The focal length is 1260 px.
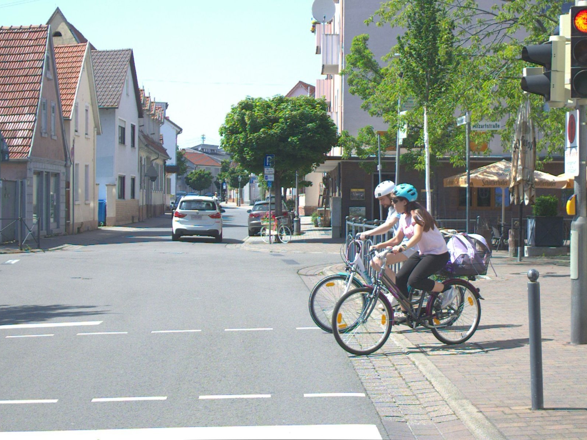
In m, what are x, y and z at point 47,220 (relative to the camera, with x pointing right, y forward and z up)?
(-8.63, 44.03, -0.03)

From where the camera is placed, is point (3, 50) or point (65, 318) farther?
point (3, 50)

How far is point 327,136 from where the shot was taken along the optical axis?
4180 cm

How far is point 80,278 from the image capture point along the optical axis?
23574 mm

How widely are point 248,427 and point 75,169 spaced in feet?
138

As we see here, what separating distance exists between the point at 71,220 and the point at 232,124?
858cm

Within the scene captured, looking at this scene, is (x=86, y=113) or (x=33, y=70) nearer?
(x=33, y=70)

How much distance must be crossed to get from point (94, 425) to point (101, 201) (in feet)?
154

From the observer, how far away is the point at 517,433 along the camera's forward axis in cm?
743

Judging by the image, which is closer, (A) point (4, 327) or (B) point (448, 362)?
(B) point (448, 362)

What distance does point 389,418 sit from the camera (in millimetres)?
8245

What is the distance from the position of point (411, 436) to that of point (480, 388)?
5.35 ft

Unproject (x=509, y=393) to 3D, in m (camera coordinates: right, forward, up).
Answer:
(1.54, 8.95, -1.23)

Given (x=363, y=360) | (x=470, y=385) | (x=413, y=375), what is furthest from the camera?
(x=363, y=360)

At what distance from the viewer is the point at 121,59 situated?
6536 cm

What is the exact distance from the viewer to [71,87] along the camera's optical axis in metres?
47.0

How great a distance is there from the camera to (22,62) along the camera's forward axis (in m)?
44.9

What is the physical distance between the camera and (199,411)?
8.70 meters

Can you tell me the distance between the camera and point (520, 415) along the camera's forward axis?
8.01 metres

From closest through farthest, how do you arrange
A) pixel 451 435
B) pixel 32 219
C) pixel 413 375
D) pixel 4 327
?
pixel 451 435 < pixel 413 375 < pixel 4 327 < pixel 32 219

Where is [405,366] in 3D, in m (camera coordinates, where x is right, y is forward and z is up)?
(0.94, 10.48, -1.21)

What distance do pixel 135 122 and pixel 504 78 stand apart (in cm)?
4044

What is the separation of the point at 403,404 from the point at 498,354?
2466 mm
